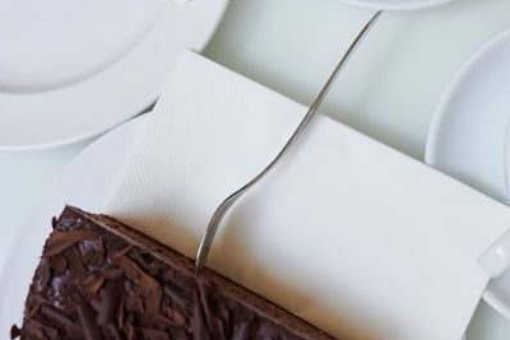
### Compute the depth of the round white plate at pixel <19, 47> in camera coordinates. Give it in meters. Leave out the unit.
0.462

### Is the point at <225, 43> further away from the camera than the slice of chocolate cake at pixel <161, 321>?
yes

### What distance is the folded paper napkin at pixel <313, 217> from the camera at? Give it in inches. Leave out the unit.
15.9

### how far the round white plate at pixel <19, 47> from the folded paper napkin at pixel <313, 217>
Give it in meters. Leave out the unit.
0.166

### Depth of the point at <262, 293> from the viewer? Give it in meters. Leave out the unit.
0.406

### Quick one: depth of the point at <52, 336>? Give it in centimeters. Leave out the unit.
39.7

